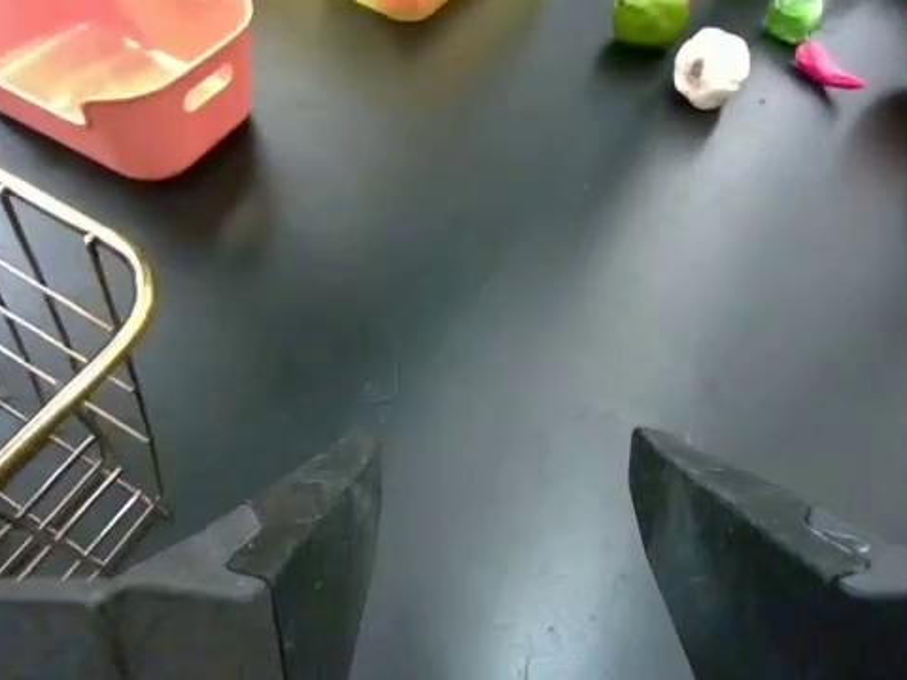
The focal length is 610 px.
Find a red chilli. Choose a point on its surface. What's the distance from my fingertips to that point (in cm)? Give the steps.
Where the fingertips would meet: pixel (510, 452), depth ≈ 11.0 cm
Red chilli: pixel (815, 63), depth ≈ 41.2 cm
Ahead = object depth − fingertip depth = 41.2 − 11.0 = 30.2 cm
Right of the fingertips ≈ 23.6 cm
Down from the fingertips ≈ -21.1 cm
Straight-line distance = √(ahead² + right² + down²) = √(30.2² + 23.6² + (-21.1)²) = 43.8 cm
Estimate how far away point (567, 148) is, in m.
0.358
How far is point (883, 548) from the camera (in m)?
0.063
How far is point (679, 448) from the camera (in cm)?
9.5
